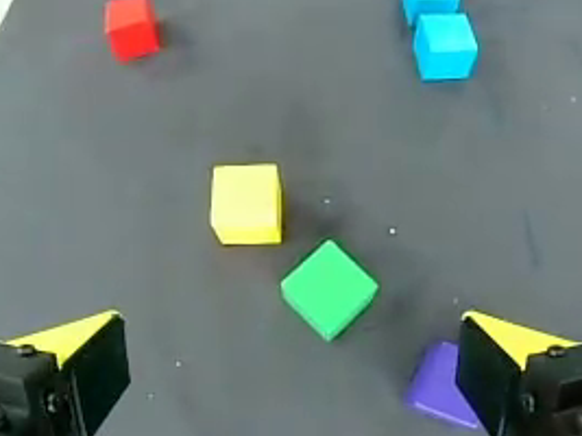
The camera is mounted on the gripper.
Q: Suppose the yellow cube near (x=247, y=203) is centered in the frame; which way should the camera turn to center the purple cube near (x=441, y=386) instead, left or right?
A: Right.
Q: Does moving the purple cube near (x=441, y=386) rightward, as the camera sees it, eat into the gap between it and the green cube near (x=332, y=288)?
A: No.
